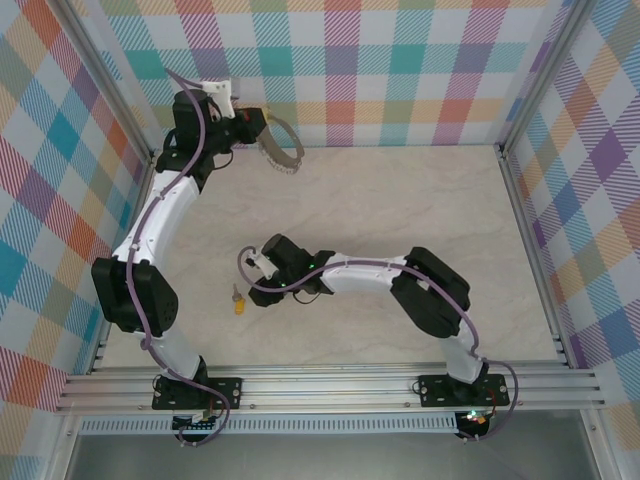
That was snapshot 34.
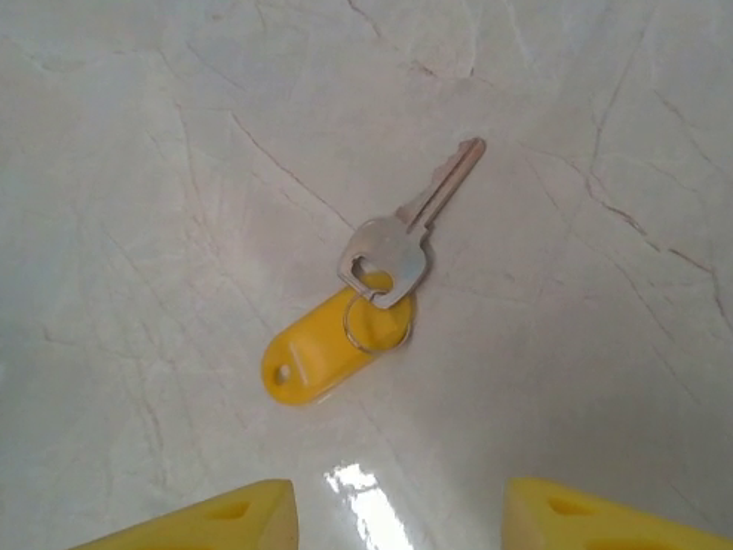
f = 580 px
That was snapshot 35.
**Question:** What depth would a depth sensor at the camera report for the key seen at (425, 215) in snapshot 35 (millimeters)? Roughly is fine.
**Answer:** 157

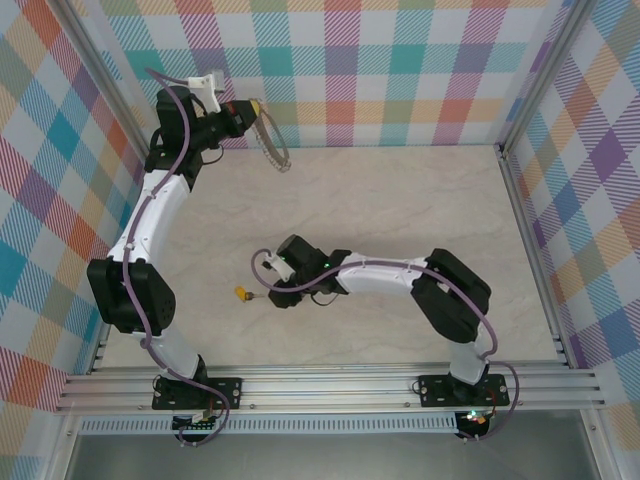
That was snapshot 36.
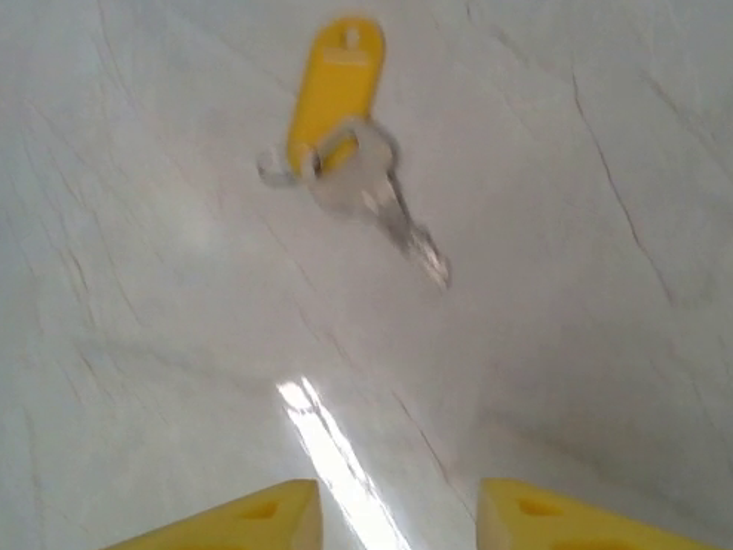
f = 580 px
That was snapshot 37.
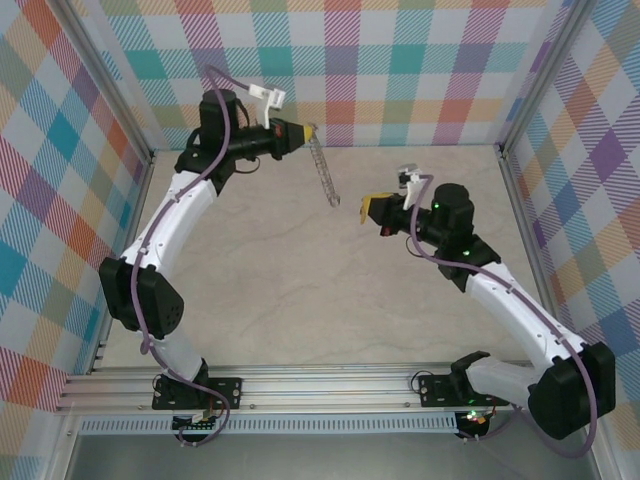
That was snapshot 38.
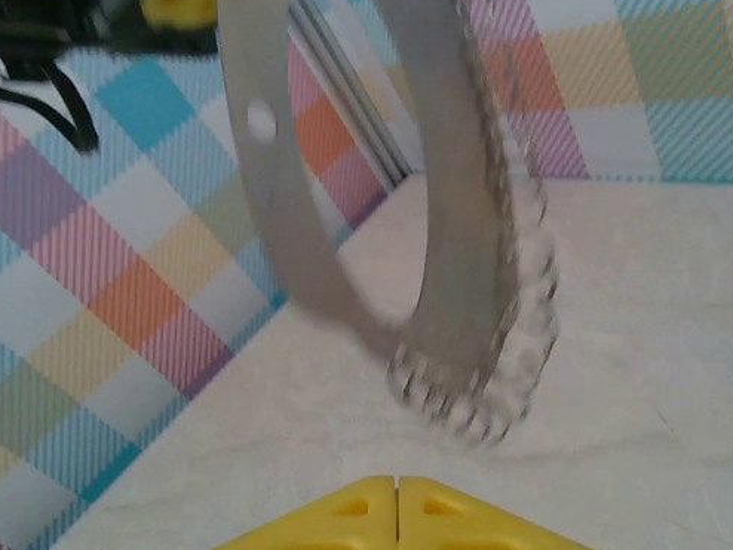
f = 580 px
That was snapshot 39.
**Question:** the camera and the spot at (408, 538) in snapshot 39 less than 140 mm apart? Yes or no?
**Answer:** Yes.

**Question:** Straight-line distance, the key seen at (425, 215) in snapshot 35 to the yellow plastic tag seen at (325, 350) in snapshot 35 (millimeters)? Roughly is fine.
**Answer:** 45

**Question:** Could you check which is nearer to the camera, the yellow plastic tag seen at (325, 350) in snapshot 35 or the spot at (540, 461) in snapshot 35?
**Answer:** spot at (540, 461) in snapshot 35

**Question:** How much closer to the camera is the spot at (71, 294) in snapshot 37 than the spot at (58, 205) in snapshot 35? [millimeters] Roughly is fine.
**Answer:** 31

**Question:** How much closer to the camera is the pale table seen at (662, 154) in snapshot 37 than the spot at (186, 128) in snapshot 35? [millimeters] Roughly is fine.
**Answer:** 72

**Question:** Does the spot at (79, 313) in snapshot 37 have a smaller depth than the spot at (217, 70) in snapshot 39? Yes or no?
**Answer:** Yes.

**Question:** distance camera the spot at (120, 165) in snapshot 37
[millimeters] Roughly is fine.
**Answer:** 194

